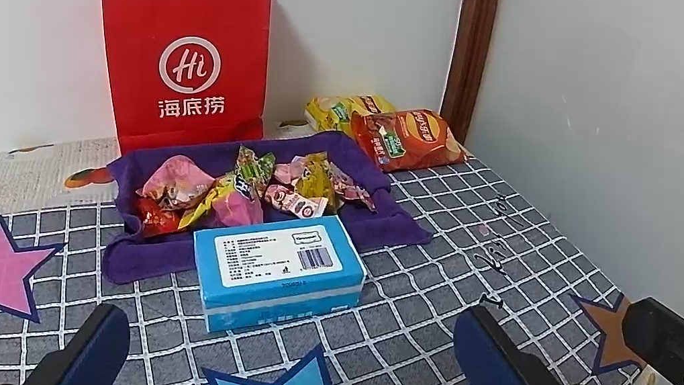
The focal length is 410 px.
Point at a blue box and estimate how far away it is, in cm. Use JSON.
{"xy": [282, 271], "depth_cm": 37.9}
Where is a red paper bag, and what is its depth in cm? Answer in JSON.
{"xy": [184, 37], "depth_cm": 50.8}
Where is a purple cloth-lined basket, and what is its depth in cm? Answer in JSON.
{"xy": [132, 259], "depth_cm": 41.1}
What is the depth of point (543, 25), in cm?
62.8
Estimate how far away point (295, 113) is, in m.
0.779
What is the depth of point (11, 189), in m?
0.522
